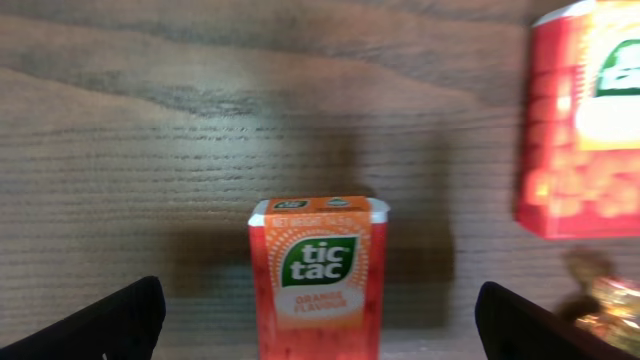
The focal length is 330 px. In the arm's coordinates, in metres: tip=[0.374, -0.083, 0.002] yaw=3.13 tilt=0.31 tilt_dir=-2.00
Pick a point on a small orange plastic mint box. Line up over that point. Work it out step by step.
Small orange plastic mint box: pixel (320, 272)
Going straight down, the gripper lands at: (313, 300)
Error right in the image ≈ 0.001 m
Error up in the image ≈ 0.011 m
Image right, in the arm's axes = (cos(yaw), sin(yaw)) = (cos(3.13), sin(3.13)) = (-1.000, 0.012)
Image up, in the arm's axes = (-sin(yaw), cos(yaw)) = (-0.012, -1.000)
Move = error right * image right + error up * image up = 0.001 * (-1.000, 0.012) + 0.011 * (-0.012, -1.000) = (-0.001, -0.011) m
Goal = tip + move = (0.374, -0.083) + (-0.001, -0.011) = (0.373, -0.094) m
Length of the move = sqrt((-0.001)^2 + (-0.011)^2) = 0.011 m
Lined up to begin with (within 0.02 m)? 0.011 < 0.02, so yes
